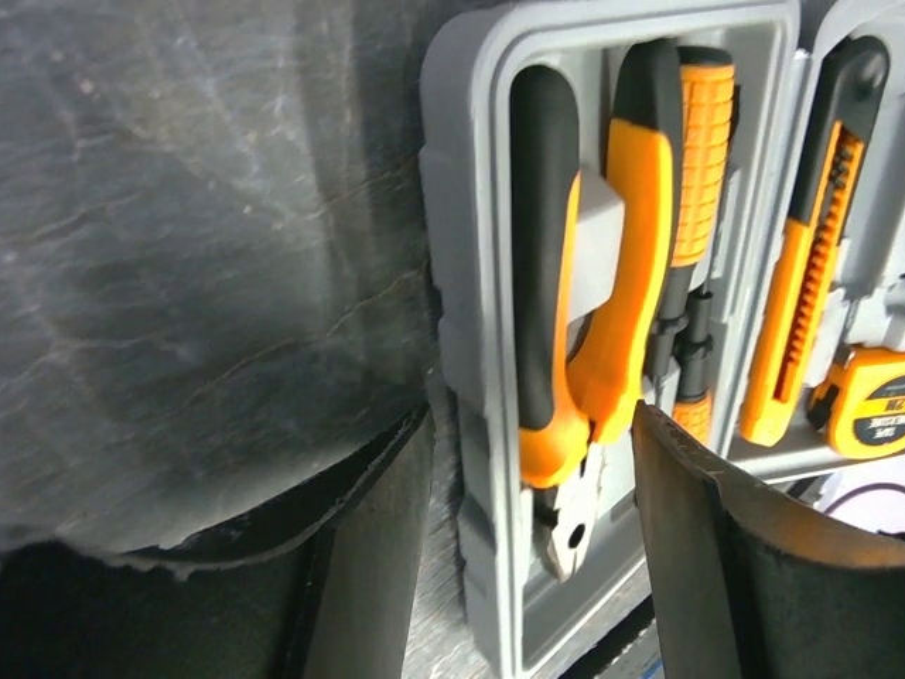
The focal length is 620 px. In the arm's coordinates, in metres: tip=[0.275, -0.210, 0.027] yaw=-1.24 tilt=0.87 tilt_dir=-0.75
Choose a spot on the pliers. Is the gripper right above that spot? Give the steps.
Pliers: at (594, 326)
Where the gripper would land: (531, 417)
Error right in the image: about 0.029 m
Error up in the image: about 0.012 m
Image right, in the arm's axes = (cos(yaw), sin(yaw)) = (cos(-1.24), sin(-1.24)) = (0.325, -0.946)
Image up, in the arm's axes = (-sin(yaw), cos(yaw)) = (0.946, 0.325)
Move = error right * image right + error up * image up = 0.029 * (0.325, -0.946) + 0.012 * (0.946, 0.325) = (0.021, -0.024) m
Goal = tip + move = (0.275, -0.210) + (0.021, -0.024) = (0.296, -0.234) m
Distance to move = sqrt(0.021^2 + (-0.024)^2) = 0.032 m
Lined up (within 0.02 m)? 0.032 >= 0.02, so no
